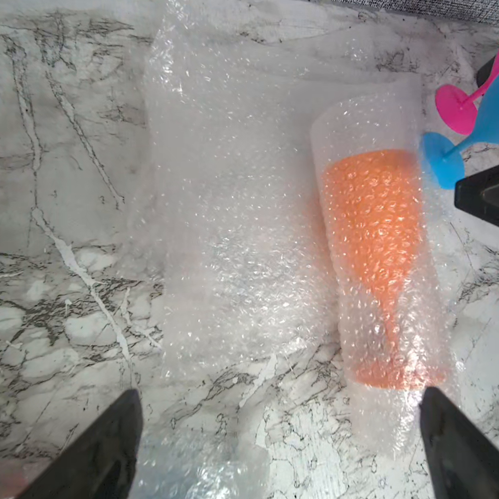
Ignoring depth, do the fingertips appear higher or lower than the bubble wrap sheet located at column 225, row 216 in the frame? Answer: lower
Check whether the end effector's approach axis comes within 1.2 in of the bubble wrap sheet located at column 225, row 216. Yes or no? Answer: no
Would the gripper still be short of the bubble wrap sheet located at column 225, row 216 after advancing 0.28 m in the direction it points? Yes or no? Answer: no
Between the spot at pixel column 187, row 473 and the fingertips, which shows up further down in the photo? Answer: the spot at pixel column 187, row 473
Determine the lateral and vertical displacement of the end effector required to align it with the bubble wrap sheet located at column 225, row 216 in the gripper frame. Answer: 1.8 in to the left; 2.0 in down
